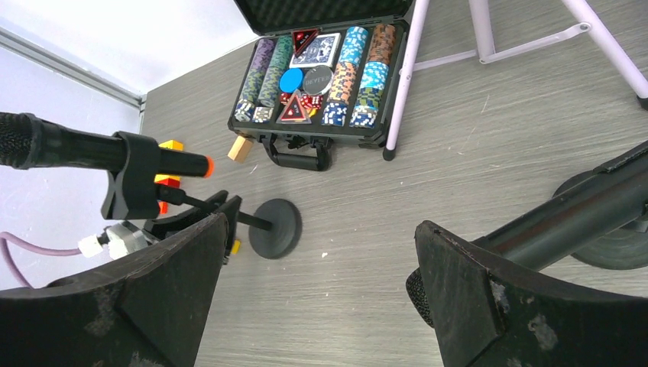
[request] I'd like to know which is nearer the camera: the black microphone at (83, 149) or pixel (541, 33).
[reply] the black microphone at (83, 149)
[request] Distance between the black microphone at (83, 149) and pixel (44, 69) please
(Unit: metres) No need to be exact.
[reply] approximately 0.73 m
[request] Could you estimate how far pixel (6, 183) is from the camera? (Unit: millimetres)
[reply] approximately 721 mm
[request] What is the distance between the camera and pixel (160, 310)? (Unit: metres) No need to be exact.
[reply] approximately 0.09 m
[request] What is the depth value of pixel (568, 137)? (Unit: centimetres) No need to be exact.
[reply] approximately 42 cm
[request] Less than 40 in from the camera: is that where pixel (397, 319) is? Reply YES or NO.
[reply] YES
